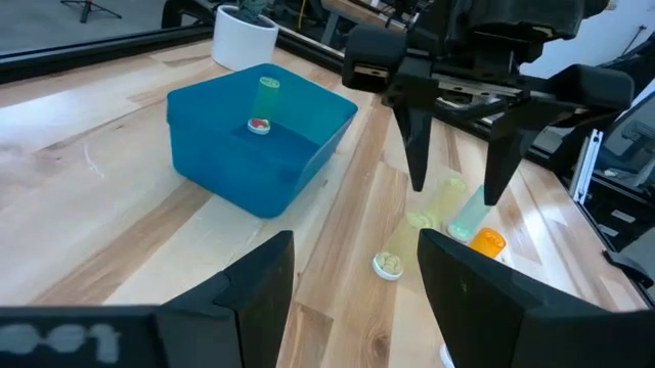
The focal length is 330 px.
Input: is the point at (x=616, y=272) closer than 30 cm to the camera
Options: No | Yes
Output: No
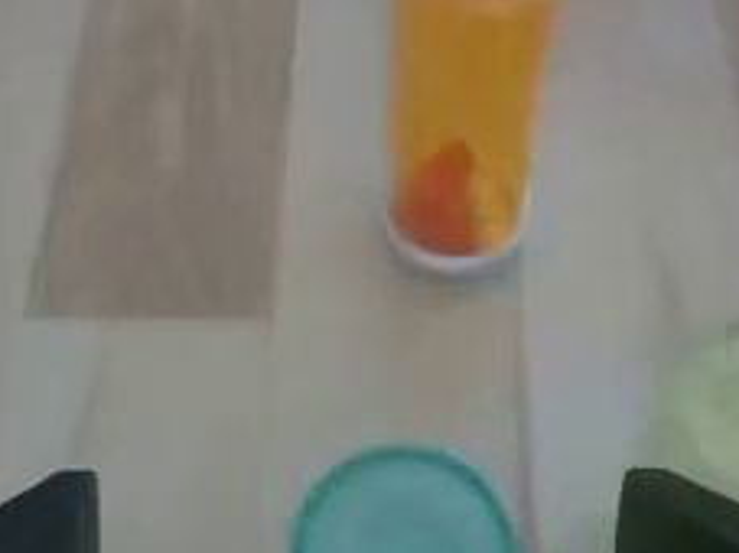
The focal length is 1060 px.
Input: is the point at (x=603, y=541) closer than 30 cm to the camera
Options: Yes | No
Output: Yes
